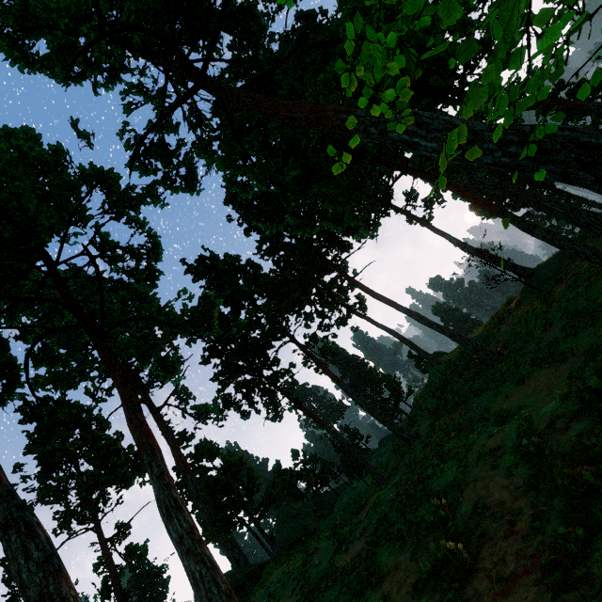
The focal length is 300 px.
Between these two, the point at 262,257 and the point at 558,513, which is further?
the point at 262,257

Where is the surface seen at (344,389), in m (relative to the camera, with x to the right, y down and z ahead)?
(4.05, 8.22, 27.84)

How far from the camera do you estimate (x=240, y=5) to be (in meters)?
11.3

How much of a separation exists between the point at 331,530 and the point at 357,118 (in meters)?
25.7

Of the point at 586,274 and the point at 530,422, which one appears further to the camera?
the point at 586,274

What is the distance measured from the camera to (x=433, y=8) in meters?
2.29

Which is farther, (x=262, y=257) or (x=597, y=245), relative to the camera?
(x=262, y=257)

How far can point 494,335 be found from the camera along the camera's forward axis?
981 inches

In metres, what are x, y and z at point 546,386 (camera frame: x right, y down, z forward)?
(11.83, 4.11, 14.53)

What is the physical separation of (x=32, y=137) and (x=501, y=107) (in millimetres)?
18730

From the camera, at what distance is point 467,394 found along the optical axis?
2225cm

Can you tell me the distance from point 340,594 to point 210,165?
1777 cm

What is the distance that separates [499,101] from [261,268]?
3519 cm

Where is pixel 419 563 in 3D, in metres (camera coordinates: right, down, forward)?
(3.85, 8.57, 9.81)

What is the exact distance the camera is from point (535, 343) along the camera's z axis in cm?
1797

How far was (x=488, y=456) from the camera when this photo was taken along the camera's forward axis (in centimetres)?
1166

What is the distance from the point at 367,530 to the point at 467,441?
22.7ft

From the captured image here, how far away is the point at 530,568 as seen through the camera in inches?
240

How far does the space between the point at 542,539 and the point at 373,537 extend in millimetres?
9306

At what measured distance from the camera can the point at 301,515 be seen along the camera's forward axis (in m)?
26.4

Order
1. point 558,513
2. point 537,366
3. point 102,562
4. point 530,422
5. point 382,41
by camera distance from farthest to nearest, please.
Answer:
1. point 102,562
2. point 537,366
3. point 530,422
4. point 558,513
5. point 382,41

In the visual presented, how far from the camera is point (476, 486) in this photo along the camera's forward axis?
11.0 m

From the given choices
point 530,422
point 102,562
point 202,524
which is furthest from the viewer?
point 202,524
